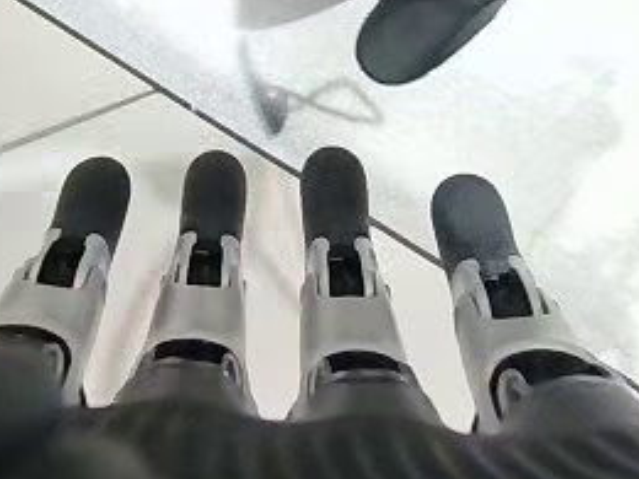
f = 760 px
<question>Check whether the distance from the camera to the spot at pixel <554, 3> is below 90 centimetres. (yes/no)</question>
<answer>Yes.</answer>
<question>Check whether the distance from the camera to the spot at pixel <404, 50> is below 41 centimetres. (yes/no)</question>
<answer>No.</answer>
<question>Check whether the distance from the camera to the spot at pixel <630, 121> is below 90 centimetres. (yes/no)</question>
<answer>Yes.</answer>
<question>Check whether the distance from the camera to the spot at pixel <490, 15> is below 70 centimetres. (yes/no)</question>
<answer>Yes.</answer>
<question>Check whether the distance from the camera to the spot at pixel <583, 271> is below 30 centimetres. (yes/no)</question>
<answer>No.</answer>
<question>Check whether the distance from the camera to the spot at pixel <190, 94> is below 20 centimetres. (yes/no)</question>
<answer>No.</answer>
